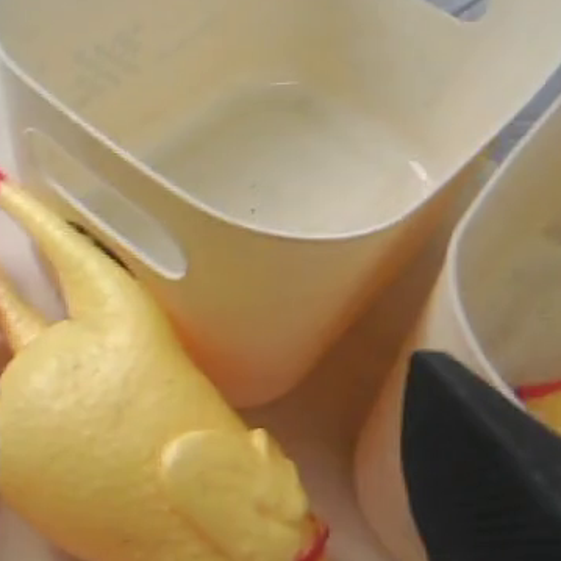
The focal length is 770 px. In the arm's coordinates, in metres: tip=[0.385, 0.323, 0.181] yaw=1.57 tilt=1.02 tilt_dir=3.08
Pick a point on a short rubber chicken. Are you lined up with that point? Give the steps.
Short rubber chicken: at (127, 461)
Where the gripper would land if lowered vertically: below the picture
Error right in the picture ~ -0.004 m
Error up in the picture ~ 0.038 m
Picture right, in the arm's axes = (cos(yaw), sin(yaw)) = (cos(1.57), sin(1.57)) = (0.001, 1.000)
Picture up, in the arm's axes = (-sin(yaw), cos(yaw)) = (-1.000, 0.001)
Move = error right * picture right + error up * picture up = -0.004 * (0.001, 1.000) + 0.038 * (-1.000, 0.001) = (-0.038, -0.004) m
New position = tip + move = (0.385, 0.323) + (-0.038, -0.004) = (0.347, 0.319) m
Length of the move = sqrt((-0.038)**2 + (-0.004)**2) = 0.038 m
Lined up (within 0.02 m)? 0.038 >= 0.02, so no
